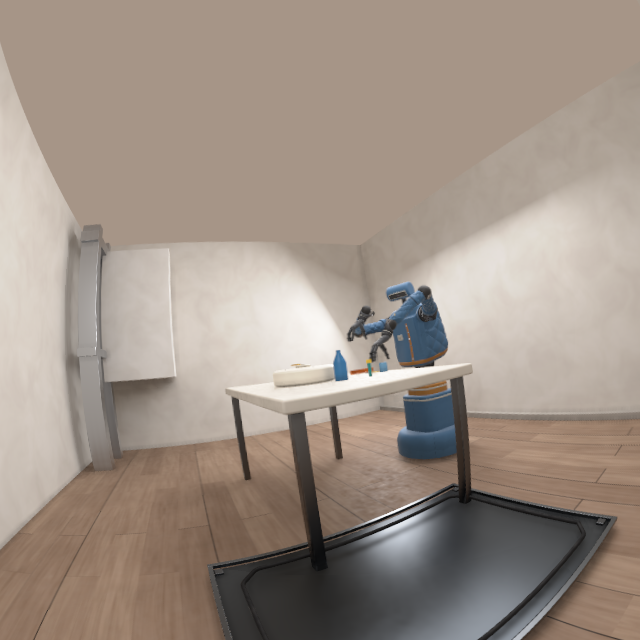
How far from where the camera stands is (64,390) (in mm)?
2278

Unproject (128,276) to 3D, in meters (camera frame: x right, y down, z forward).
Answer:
(-2.113, -0.480, 3.141)

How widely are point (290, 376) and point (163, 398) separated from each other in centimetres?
270.9

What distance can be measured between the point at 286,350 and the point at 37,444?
319.8 centimetres

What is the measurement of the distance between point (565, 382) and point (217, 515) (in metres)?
2.83

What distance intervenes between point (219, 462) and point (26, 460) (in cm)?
173.9

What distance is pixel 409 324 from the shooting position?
2.33m

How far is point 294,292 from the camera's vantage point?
4.51 metres

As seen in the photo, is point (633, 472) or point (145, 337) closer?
point (633, 472)

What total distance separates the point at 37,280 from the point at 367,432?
346.7cm

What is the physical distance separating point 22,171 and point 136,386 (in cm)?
275.8

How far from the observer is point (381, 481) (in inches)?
74.40

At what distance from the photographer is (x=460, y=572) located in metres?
0.78

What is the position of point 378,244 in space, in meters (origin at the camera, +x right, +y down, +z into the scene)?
(0.864, -1.115, 4.663)

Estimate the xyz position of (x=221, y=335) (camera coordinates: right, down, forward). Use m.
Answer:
(-1.252, 0.197, 4.002)

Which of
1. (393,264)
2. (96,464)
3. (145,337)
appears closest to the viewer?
(96,464)

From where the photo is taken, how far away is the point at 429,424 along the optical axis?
220.1cm

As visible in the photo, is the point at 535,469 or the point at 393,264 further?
the point at 393,264

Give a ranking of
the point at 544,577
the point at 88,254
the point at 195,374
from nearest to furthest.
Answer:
the point at 544,577
the point at 88,254
the point at 195,374

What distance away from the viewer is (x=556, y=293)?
2264 mm

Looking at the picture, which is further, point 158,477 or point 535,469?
point 158,477

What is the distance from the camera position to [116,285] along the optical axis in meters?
3.07

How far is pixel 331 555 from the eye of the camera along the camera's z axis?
105.8cm
